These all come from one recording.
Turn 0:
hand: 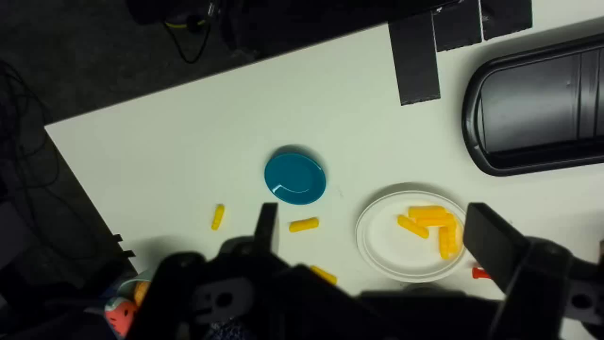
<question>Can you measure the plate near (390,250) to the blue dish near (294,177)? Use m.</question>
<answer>0.204 meters.</answer>
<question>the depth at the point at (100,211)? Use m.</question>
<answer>0.691 meters.</answer>
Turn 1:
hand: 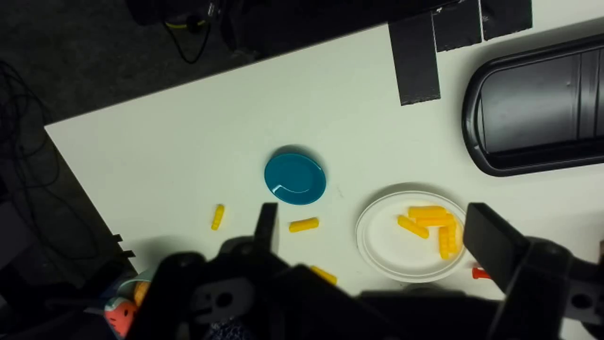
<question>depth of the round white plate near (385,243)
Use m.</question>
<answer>0.578 meters.</answer>
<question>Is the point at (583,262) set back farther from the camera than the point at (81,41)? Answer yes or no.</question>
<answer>No.</answer>
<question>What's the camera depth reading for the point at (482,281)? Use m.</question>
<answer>0.571 meters.</answer>
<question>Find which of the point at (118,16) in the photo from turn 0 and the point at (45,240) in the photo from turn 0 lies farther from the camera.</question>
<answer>The point at (45,240) in the photo from turn 0.</answer>
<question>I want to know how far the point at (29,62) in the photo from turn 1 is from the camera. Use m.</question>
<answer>1.553 meters.</answer>
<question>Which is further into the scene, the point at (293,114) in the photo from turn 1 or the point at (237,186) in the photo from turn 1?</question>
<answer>The point at (237,186) in the photo from turn 1.</answer>
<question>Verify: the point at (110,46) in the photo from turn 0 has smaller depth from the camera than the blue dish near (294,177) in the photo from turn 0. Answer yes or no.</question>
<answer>No.</answer>
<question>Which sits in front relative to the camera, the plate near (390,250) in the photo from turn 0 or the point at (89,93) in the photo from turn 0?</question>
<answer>The plate near (390,250) in the photo from turn 0.</answer>
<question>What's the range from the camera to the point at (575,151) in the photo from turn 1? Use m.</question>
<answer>0.429 meters.</answer>
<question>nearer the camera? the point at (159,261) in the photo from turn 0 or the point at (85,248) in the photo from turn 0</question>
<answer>The point at (159,261) in the photo from turn 0.</answer>
